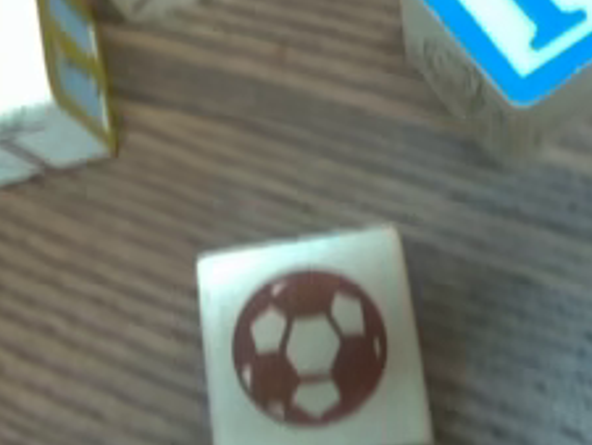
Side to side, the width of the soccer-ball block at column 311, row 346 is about 2.1cm.
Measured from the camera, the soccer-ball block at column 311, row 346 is 11.7cm away.
